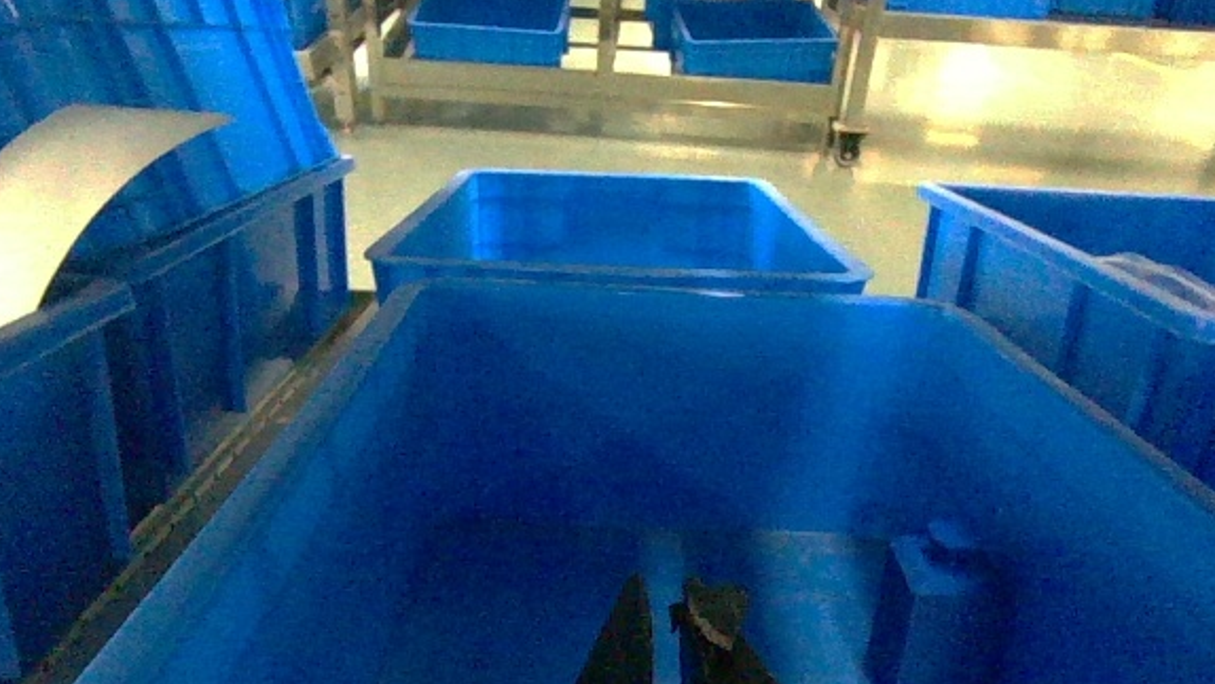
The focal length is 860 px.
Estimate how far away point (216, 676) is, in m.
0.21
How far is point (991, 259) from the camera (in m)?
0.74
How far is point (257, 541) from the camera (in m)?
0.24
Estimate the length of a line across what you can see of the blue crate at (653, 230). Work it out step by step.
True size: about 32.6 cm
Edge pixels: (388, 234), (817, 228)
Size in the image = sqrt((817 - 388)^2 + (234 - 228)^2) = 429 px
